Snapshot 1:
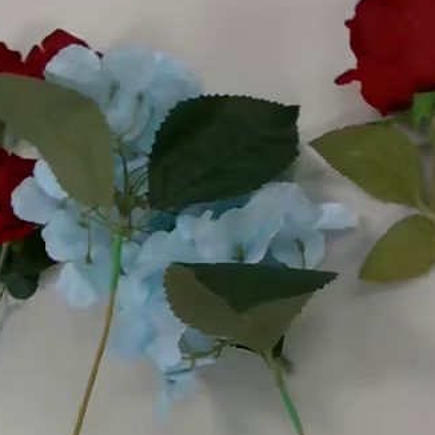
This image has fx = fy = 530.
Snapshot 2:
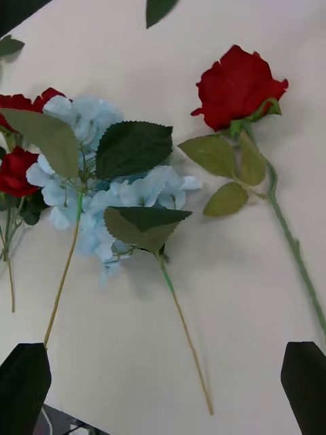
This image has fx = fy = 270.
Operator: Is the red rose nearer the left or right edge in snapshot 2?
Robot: right
